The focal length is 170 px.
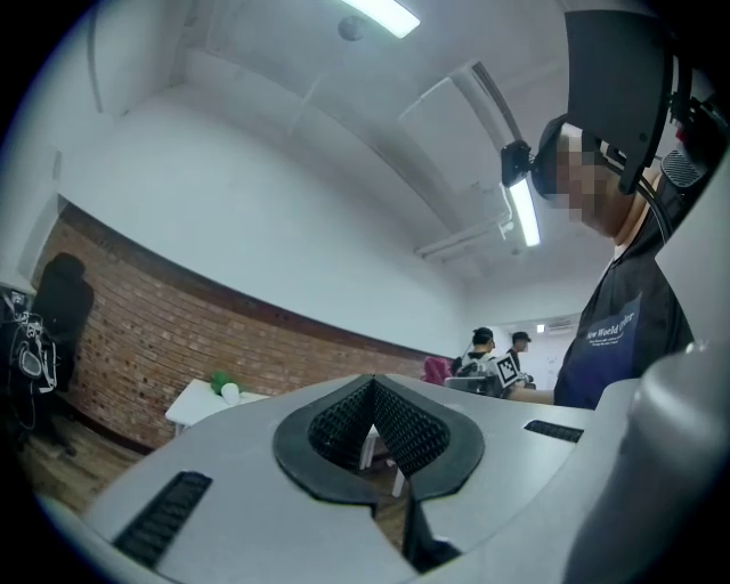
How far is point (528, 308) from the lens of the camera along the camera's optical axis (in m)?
2.52

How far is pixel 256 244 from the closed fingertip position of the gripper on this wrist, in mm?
1441

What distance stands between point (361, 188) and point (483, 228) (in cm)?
159.4

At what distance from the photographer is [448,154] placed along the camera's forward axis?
3.875 ft

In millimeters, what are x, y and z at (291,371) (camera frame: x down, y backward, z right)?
(664, -1286, -672)

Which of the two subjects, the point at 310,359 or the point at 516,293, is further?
the point at 516,293

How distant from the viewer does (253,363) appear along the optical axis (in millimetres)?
1116

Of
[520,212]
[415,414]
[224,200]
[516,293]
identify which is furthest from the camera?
[516,293]

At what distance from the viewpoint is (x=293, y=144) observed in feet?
4.81

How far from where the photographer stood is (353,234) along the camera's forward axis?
1795mm

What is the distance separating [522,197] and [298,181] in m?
2.33

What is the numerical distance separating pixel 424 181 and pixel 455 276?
2.13 m

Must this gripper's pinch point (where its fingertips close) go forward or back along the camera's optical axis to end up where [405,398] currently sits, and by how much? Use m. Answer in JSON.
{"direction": "back", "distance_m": 0.038}

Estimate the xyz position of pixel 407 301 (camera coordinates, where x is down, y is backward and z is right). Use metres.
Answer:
(0.130, -2.176, 0.452)

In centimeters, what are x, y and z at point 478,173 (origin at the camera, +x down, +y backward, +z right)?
(-108.5, -126.2, 97.5)

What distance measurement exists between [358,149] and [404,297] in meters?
1.81

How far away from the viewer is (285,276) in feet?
4.19

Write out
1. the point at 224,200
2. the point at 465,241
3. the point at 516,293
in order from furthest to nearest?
the point at 516,293 > the point at 465,241 > the point at 224,200

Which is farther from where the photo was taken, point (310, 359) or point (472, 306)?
point (472, 306)

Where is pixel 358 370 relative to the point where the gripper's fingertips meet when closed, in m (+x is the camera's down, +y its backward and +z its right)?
(0.761, -1.583, -0.149)

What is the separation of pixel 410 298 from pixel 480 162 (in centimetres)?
168.1

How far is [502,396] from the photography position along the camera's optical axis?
29.5 cm

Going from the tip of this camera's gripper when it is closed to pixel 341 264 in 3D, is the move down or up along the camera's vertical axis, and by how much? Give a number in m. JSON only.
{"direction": "up", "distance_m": 0.320}

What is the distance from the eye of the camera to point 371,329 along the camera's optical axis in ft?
5.66

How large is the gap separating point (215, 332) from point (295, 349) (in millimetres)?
646

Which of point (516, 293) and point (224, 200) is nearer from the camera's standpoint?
point (224, 200)

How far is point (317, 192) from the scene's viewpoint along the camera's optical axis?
1586 mm
